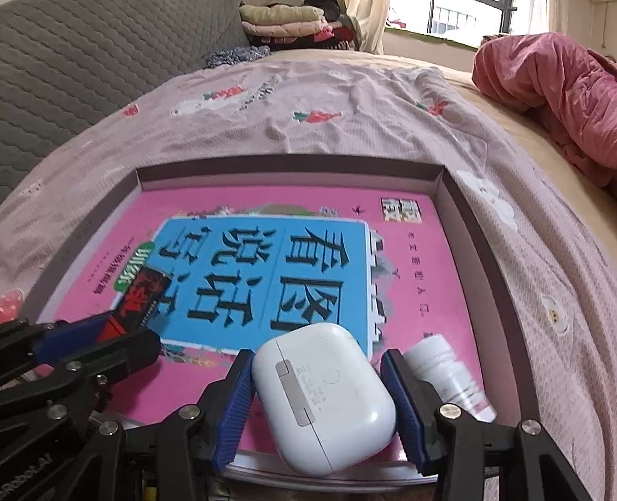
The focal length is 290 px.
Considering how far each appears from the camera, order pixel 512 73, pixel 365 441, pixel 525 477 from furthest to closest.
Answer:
pixel 512 73
pixel 365 441
pixel 525 477

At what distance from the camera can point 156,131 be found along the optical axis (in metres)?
0.415

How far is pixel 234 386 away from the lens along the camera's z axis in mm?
87

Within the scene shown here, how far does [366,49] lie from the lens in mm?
1935

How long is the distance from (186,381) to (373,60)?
139.7cm

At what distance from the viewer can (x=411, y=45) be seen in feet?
6.753

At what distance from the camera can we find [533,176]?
0.317 meters

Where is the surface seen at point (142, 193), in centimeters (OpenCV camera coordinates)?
(-17.5, -6.4, 26.5)

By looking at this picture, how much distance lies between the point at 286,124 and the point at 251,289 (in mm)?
288

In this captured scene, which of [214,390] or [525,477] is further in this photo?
[214,390]

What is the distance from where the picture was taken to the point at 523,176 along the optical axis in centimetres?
25.7

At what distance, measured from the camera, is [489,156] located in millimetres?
316

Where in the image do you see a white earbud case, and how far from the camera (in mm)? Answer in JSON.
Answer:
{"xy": [324, 395], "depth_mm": 85}

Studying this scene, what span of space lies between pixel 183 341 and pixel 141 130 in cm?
45.8

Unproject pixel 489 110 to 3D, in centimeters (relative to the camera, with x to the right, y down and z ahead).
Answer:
(45.5, -37.8, 57.1)

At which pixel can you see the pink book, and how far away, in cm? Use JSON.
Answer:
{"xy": [417, 273], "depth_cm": 17.1}

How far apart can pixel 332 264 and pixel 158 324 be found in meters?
0.114

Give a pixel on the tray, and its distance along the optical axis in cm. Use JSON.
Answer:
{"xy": [291, 163], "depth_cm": 24.2}

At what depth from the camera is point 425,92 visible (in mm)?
520

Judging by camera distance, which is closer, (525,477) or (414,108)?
(525,477)
